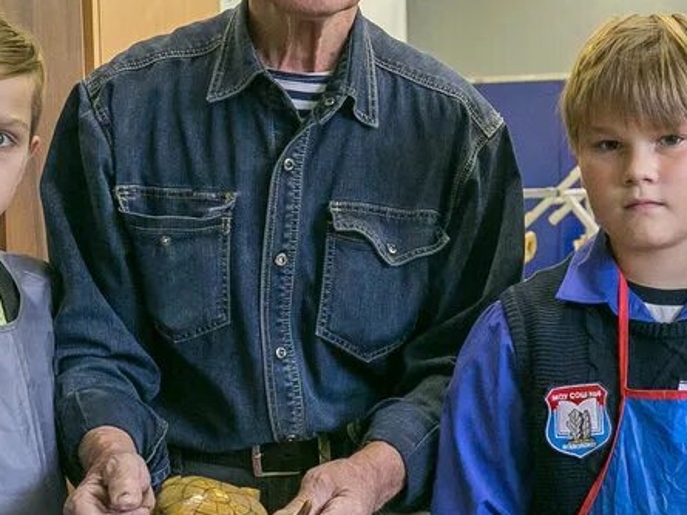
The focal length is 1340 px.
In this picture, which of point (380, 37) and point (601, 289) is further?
point (380, 37)

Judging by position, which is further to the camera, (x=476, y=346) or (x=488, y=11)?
(x=488, y=11)

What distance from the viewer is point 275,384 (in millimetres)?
2008

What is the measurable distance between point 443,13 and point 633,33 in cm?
955

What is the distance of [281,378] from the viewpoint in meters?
2.01

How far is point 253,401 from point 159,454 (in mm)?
165

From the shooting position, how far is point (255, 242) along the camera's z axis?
2.05m

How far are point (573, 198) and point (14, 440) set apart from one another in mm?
5529

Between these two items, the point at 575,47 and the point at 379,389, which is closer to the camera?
the point at 379,389

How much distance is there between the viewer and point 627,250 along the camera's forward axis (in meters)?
1.74

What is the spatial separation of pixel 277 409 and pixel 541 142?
6.81m

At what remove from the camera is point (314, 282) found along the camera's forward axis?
2050 mm

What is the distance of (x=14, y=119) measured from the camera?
6.13 feet

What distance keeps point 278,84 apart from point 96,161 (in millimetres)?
305

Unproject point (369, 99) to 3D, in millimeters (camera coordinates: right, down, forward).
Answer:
(41, -247, 2089)

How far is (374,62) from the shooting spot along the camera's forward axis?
212cm

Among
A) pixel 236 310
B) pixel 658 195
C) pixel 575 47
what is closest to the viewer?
pixel 658 195

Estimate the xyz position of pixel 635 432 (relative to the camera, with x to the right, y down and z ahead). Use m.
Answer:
(0.36, 0.22, 1.63)

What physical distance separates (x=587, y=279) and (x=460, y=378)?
0.69 feet

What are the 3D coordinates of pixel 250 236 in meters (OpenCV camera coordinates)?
(-0.14, -0.03, 2.05)

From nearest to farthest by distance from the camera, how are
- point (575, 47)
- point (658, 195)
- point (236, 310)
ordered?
point (658, 195) < point (236, 310) < point (575, 47)

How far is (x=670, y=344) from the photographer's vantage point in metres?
1.68

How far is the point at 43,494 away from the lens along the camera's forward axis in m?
1.82
